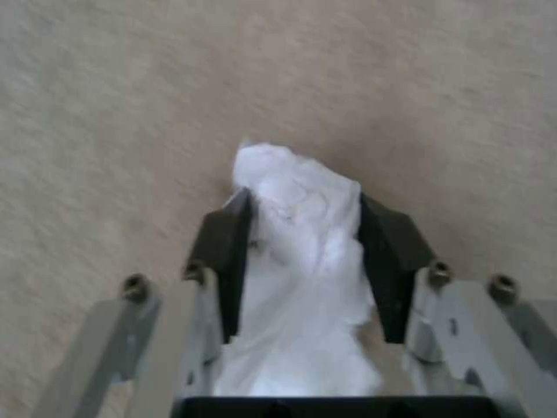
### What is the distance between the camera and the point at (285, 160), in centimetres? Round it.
15 cm.

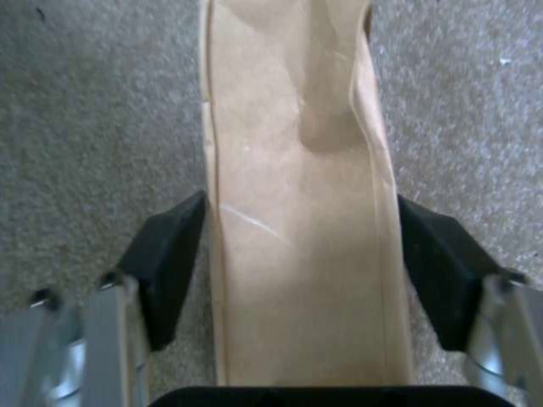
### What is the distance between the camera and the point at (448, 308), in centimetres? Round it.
9 cm.

